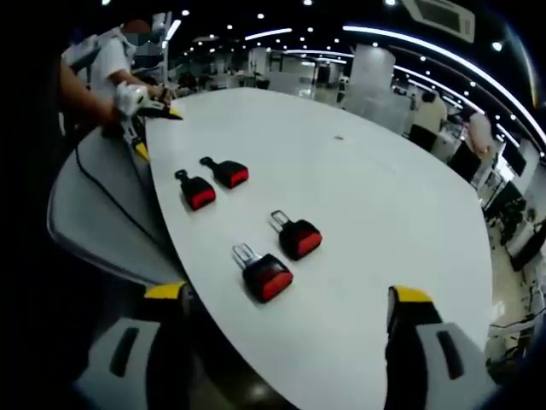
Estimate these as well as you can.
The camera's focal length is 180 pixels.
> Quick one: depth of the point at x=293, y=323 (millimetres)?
185 millimeters.
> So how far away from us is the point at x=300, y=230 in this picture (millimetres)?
252 millimeters.
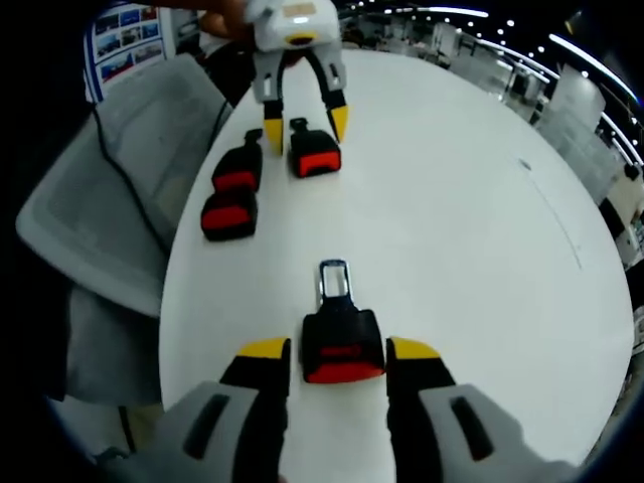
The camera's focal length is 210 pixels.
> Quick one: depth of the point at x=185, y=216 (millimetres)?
202 millimeters.
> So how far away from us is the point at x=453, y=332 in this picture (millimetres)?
140 millimeters.
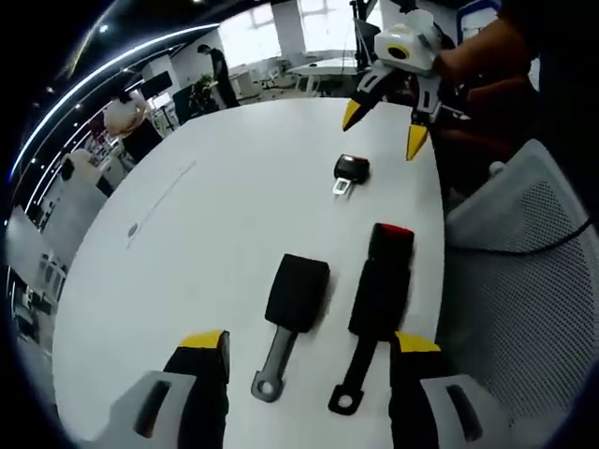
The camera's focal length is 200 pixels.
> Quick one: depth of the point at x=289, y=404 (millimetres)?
144 millimeters.
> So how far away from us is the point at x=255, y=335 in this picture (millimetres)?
190 millimeters.
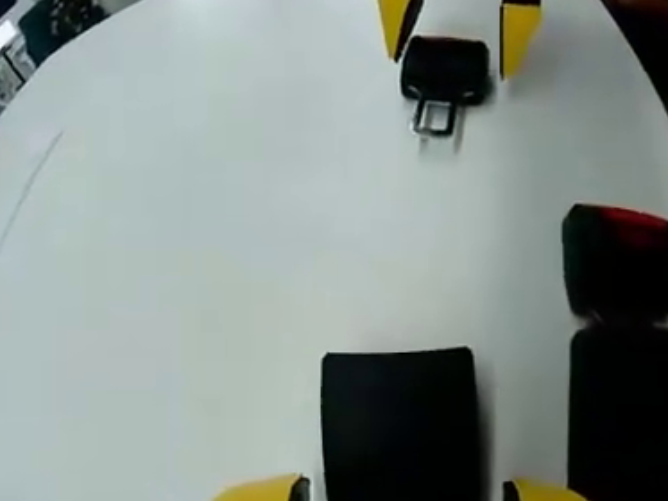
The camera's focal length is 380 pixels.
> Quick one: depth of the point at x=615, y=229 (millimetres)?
115 millimeters.
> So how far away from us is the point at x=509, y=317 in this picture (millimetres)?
139 millimeters.
